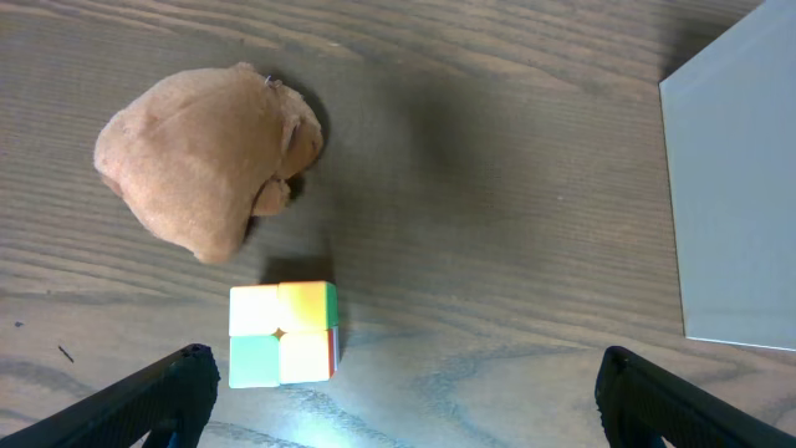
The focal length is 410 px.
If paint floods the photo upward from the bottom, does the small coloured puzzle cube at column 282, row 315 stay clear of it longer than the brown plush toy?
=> No
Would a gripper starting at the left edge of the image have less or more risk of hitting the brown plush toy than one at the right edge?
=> More
